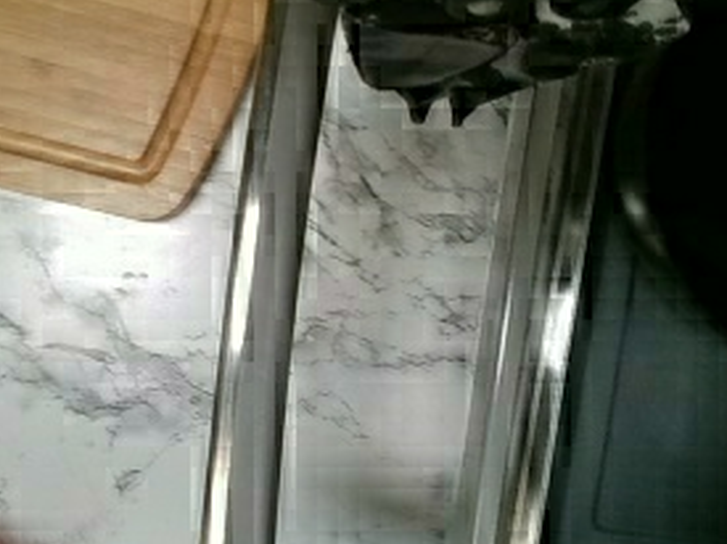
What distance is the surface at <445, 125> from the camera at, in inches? Its depth is about 14.4 in.
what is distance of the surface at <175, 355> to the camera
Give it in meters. 0.352 m or so.
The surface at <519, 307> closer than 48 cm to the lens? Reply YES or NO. YES
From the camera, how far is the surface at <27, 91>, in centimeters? It's roughly 31.9 cm from the lens.
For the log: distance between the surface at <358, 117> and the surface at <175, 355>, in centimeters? That's roughly 13.2 cm.
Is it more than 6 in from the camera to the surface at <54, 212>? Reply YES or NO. YES
